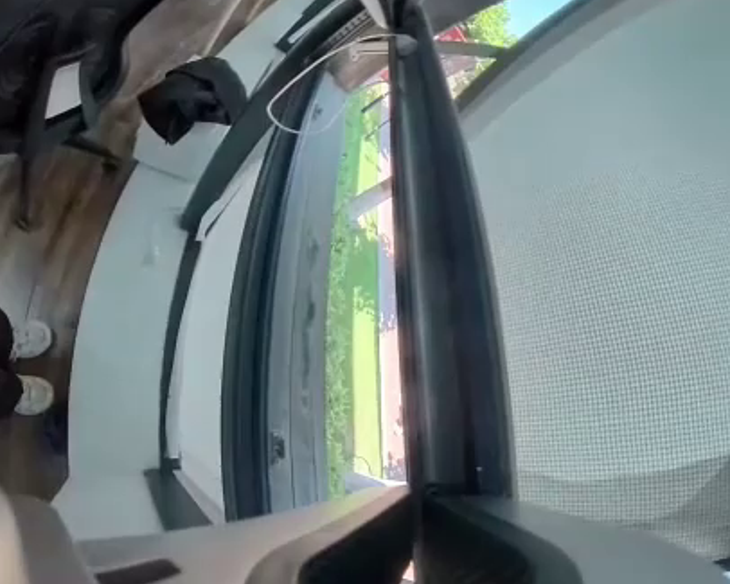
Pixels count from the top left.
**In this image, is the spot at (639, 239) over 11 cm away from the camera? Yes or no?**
yes

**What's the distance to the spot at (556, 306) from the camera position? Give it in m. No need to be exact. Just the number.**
0.30

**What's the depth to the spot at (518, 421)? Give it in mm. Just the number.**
296

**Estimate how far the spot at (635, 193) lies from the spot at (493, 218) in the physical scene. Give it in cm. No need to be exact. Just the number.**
22

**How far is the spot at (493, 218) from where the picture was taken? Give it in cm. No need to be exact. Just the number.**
43

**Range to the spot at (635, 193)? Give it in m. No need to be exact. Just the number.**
0.23

